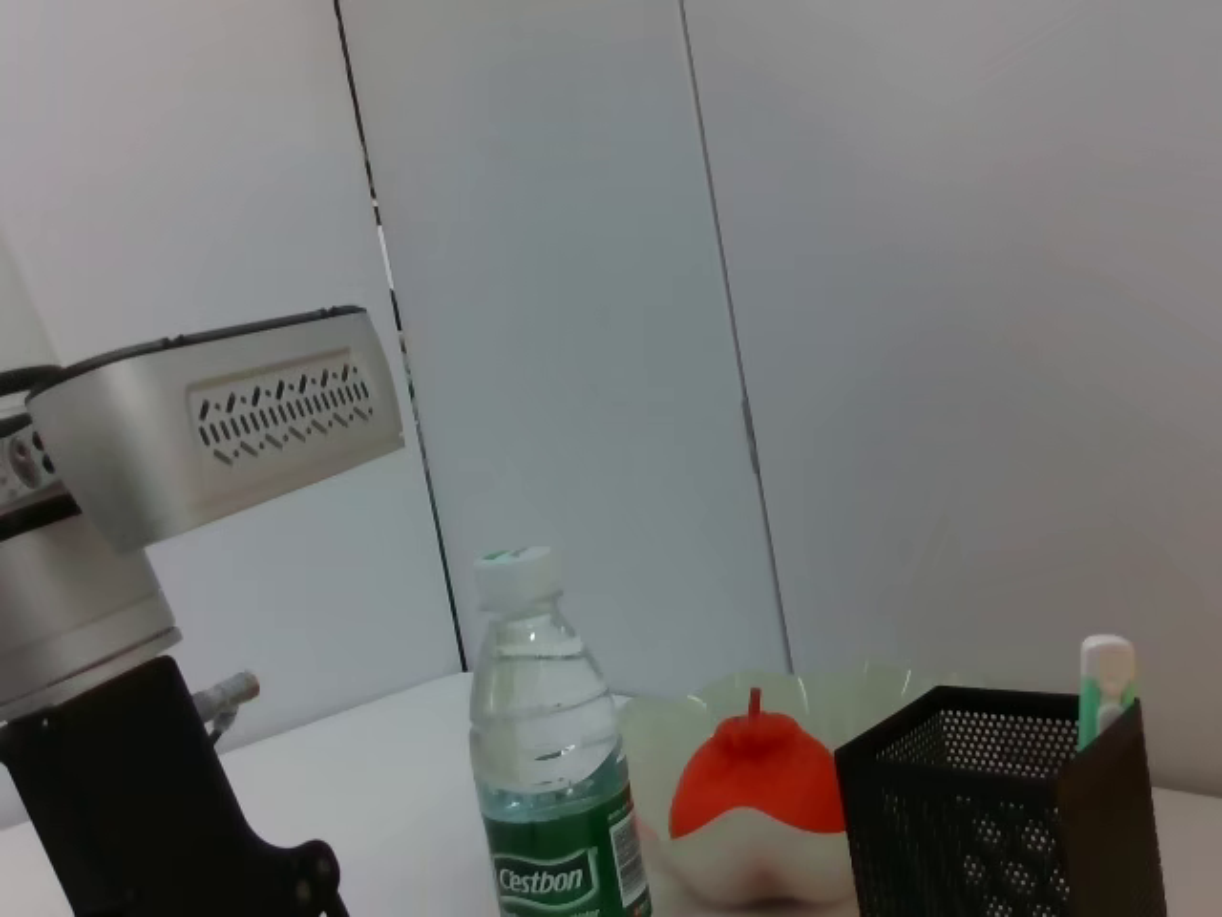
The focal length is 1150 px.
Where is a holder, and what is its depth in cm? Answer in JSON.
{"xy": [978, 812], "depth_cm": 33.8}
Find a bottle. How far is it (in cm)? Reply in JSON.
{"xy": [548, 763], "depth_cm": 43.5}
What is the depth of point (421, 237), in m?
0.957
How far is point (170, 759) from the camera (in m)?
0.345
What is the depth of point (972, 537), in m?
0.602
